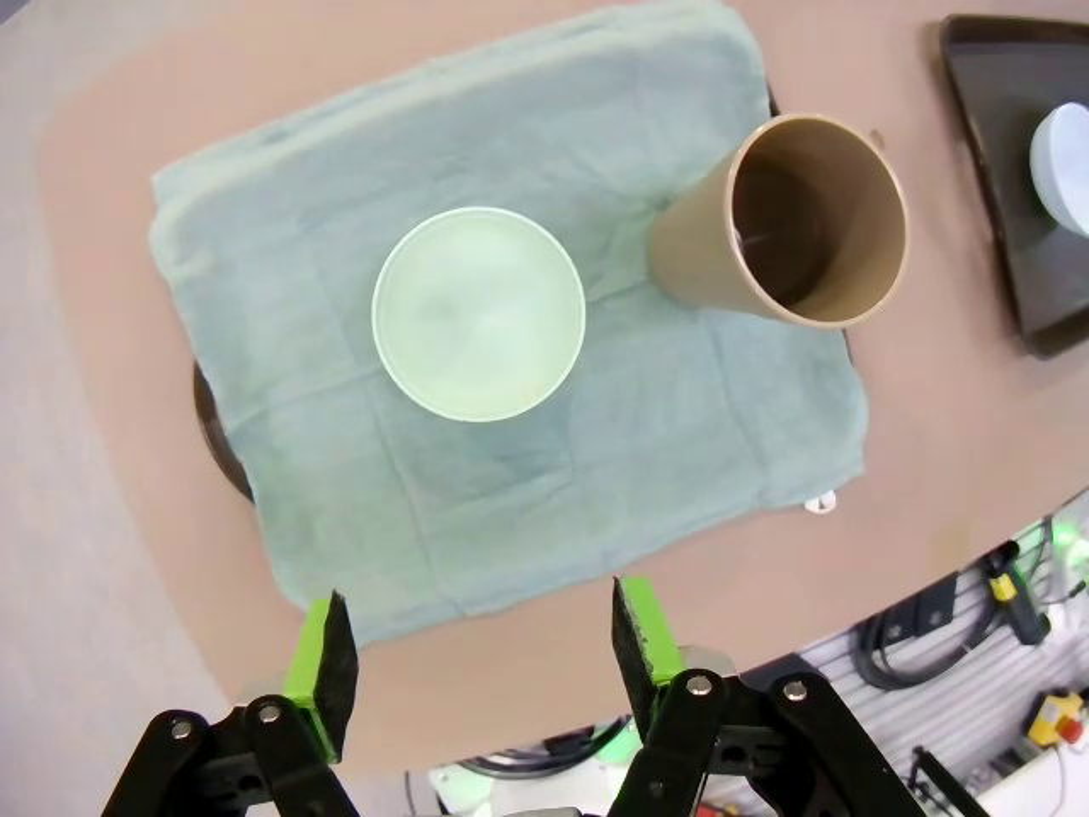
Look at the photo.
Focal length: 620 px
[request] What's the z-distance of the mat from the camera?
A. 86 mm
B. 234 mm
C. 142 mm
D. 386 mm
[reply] D.
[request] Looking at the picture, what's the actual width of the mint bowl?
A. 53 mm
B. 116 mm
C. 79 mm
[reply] B.
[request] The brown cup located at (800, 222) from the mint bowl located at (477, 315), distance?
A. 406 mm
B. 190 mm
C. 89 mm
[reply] B.
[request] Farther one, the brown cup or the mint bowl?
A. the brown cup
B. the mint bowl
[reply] B.
